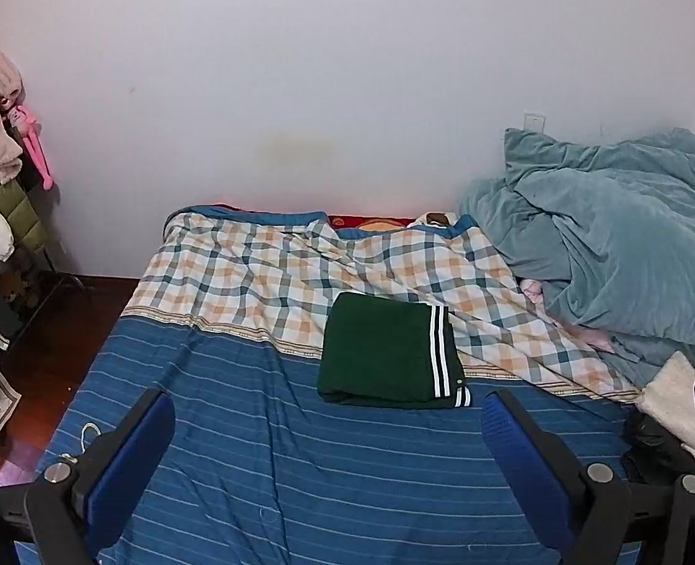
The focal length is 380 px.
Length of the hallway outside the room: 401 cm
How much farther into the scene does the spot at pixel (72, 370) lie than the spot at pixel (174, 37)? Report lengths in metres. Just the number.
0.333
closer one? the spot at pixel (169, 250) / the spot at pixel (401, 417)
spot at pixel (401, 417)
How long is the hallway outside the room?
401 cm
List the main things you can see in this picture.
A folded green cloth with white stripes, a striped and checked bed cover, a bunched blue-green blanket, a wall outlet or switch, a pink toy-like item, and two gripper fingers with blue pads.
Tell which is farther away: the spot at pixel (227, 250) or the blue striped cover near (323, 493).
spot at pixel (227, 250)
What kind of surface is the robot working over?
It is working over a bed with a fabric cover, set against a plain pale wall.
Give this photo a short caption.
A neatly folded green garment lies on a bed between two gripper fingers.
